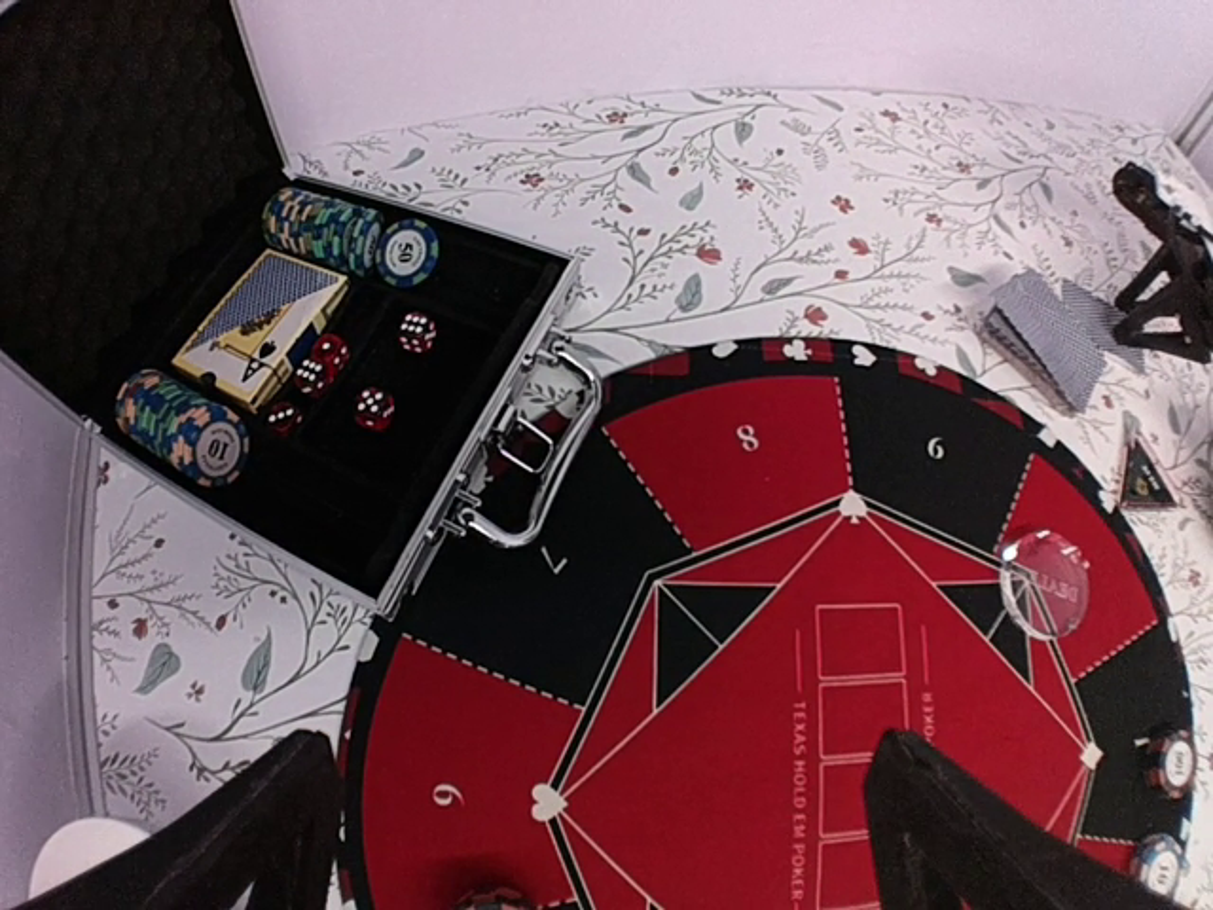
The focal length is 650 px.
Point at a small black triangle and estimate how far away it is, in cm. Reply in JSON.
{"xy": [723, 607], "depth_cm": 28.6}
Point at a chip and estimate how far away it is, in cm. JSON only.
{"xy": [406, 256], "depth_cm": 34.2}
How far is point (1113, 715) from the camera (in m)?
0.260
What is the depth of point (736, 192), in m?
0.402
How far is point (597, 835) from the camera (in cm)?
24.1
